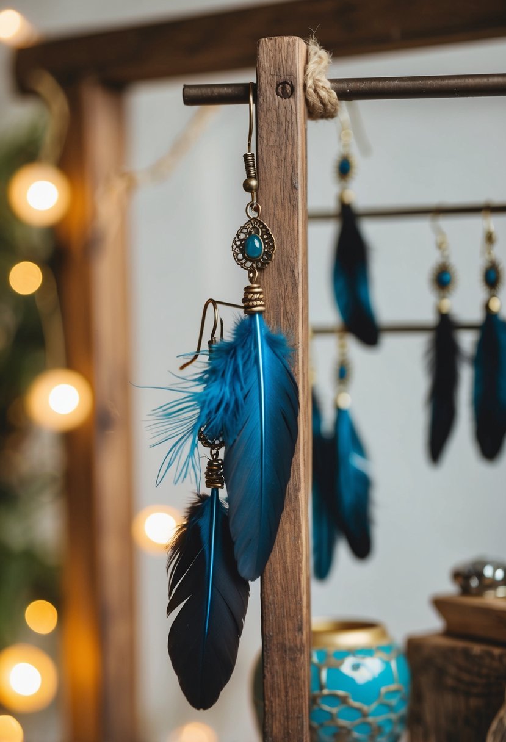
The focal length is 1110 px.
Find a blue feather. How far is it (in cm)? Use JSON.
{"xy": [258, 440], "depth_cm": 26.1}
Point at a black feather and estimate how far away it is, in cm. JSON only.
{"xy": [204, 601], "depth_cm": 26.7}
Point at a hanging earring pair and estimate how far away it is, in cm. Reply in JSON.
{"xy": [245, 467], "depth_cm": 25.9}
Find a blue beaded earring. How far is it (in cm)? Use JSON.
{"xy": [442, 351], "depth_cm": 34.9}
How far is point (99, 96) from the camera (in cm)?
44.3
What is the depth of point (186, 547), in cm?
27.1
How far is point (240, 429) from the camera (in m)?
0.260
